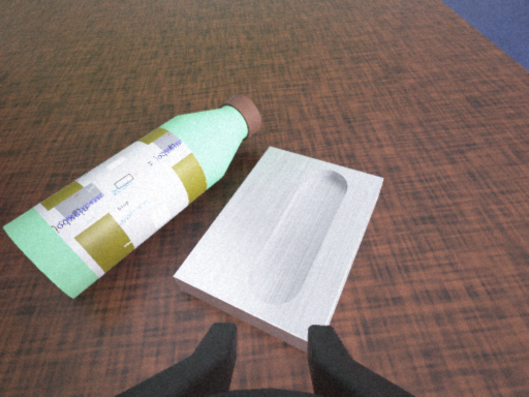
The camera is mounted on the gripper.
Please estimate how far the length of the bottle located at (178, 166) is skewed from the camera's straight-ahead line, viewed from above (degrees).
45
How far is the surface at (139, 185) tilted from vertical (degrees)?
48
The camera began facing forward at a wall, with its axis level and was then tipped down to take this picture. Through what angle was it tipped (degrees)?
49
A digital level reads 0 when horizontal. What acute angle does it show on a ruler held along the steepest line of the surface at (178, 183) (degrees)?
69
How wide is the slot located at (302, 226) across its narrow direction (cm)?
2.7
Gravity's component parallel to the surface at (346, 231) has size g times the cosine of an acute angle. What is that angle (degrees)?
90
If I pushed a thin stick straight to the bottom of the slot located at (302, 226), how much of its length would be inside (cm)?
0.5
